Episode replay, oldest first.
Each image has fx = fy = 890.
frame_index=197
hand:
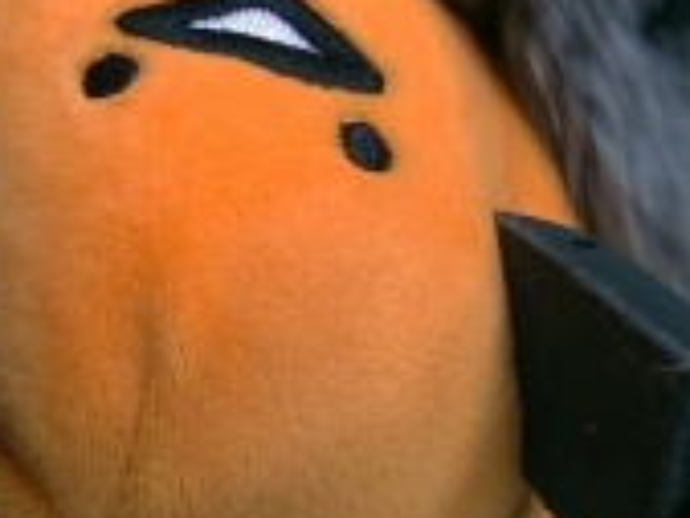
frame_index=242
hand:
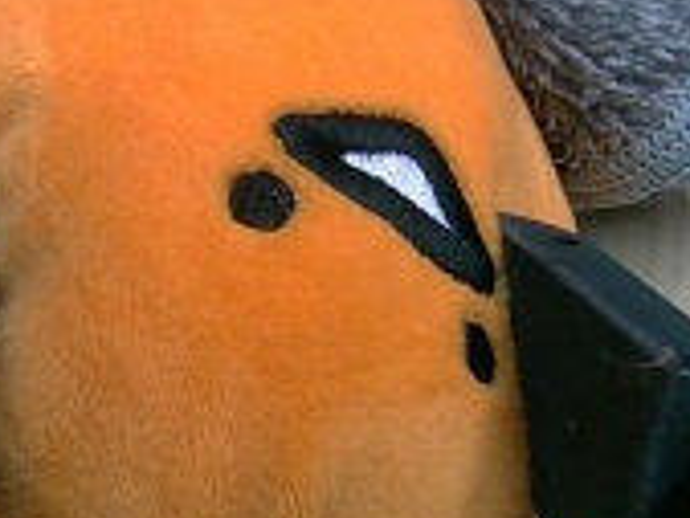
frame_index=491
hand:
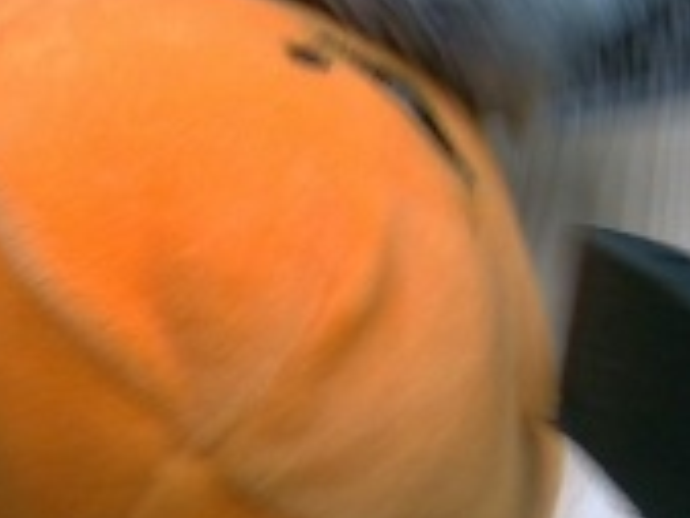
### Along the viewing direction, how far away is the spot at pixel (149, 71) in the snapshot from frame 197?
86mm, roughly.

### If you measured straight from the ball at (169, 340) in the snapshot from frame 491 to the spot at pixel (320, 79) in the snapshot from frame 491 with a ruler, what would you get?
Just about 42mm.

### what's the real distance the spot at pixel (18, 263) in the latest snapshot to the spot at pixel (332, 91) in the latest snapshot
Estimated: 45mm.

